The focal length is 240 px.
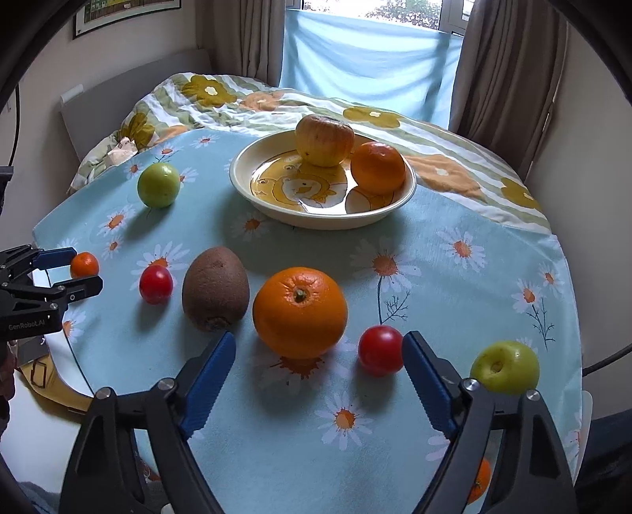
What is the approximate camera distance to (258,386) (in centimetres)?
14.0

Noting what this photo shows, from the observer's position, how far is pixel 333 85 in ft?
4.038

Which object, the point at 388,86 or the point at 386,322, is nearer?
the point at 386,322

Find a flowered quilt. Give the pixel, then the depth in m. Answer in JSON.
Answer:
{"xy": [245, 103], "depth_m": 1.007}

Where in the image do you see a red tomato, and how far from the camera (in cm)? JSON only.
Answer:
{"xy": [380, 350], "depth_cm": 13.5}

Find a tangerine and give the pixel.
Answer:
(480, 484)

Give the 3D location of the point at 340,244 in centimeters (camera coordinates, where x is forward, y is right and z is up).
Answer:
(21.6, 2.1, 2.3)

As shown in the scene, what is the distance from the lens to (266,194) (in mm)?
245

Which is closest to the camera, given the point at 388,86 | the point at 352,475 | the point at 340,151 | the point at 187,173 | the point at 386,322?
the point at 352,475

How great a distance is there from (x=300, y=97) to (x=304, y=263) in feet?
3.817

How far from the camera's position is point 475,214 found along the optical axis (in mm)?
262

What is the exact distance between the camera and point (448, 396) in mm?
63

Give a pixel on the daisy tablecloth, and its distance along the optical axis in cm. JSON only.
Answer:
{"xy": [454, 285], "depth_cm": 19.4}

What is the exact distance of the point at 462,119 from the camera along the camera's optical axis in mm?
996

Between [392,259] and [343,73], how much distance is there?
1544 millimetres

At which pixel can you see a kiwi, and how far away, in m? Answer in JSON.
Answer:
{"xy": [215, 289], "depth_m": 0.143}

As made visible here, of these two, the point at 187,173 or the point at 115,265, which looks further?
the point at 187,173

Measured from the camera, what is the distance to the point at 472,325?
17.0 cm

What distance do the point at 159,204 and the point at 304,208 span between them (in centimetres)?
16.6

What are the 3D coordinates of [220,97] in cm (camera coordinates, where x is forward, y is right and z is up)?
(96.0, -50.8, 90.7)

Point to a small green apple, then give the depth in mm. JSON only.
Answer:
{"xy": [506, 367], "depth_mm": 107}

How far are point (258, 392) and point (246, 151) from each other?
0.252 m

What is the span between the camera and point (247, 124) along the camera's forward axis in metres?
0.854
